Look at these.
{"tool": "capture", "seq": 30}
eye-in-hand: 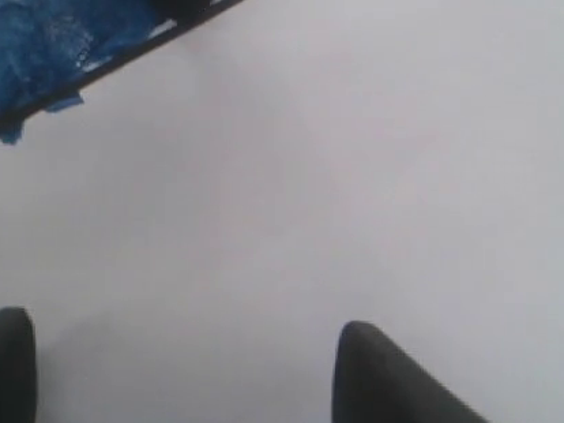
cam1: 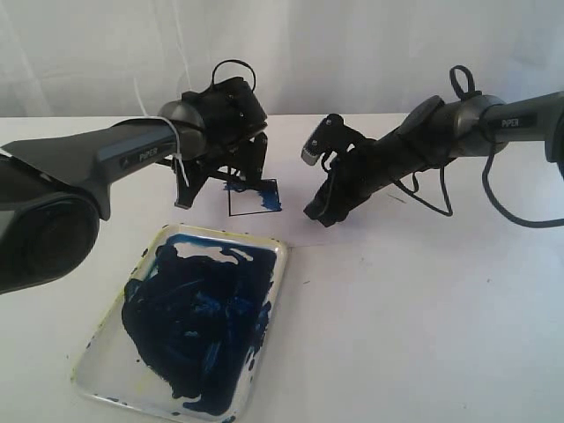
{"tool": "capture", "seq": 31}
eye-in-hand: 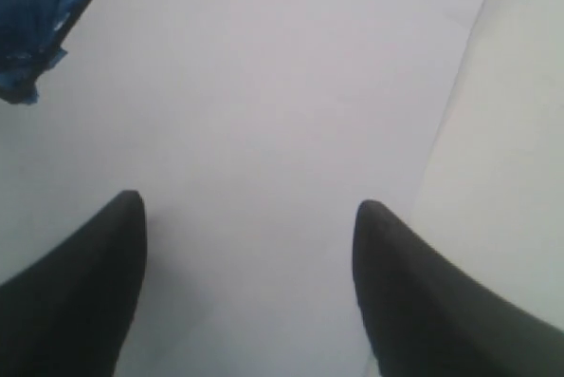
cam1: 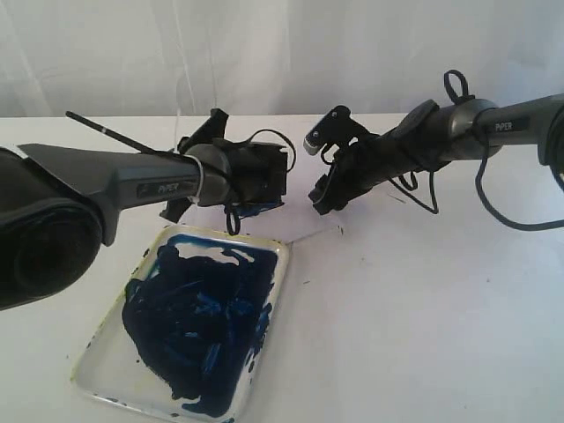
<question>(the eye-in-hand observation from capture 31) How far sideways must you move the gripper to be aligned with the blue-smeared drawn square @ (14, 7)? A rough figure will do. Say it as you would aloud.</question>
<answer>Left: seven centimetres</answer>
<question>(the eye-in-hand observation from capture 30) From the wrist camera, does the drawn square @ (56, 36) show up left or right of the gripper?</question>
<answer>Left</answer>
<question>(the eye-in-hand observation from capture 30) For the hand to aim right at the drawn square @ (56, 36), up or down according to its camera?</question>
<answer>Up</answer>
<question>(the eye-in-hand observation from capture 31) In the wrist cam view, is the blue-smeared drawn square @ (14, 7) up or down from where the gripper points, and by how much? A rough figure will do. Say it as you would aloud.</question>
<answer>Up: six centimetres</answer>
